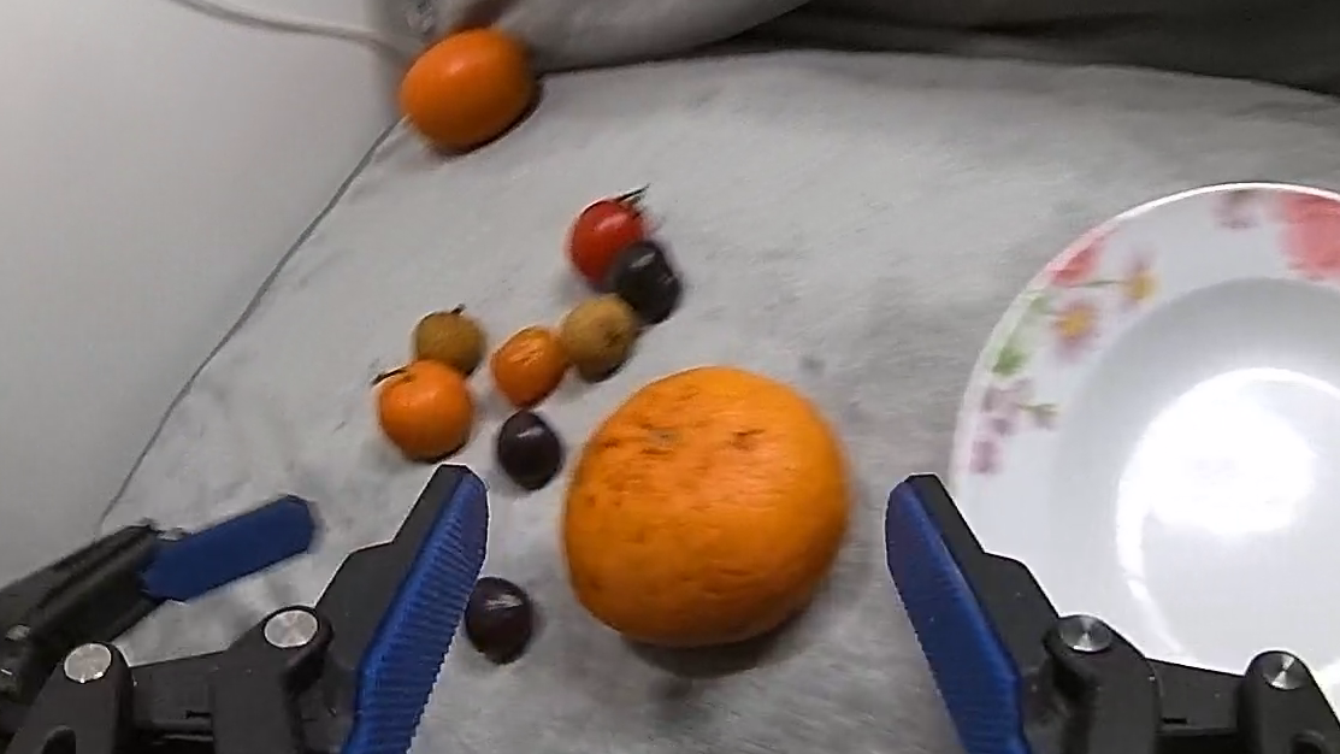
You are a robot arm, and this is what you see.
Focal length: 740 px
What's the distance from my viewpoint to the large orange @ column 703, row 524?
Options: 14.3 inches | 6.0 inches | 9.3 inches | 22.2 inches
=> 6.0 inches
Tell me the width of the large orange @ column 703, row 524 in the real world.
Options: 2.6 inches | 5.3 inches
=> 2.6 inches
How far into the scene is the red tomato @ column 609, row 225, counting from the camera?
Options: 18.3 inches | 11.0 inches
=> 11.0 inches
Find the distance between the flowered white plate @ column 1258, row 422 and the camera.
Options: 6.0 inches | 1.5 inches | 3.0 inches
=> 6.0 inches
